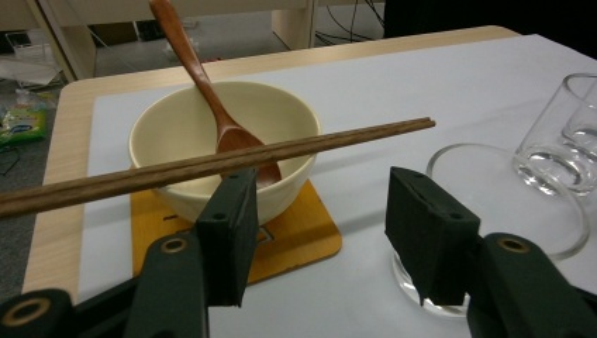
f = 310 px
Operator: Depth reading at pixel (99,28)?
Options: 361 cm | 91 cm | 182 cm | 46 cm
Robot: 182 cm
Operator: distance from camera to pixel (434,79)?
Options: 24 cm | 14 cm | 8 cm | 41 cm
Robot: 41 cm
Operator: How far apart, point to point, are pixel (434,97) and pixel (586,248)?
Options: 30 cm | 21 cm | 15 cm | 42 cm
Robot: 21 cm
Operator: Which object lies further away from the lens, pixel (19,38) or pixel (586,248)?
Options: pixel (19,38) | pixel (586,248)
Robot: pixel (19,38)
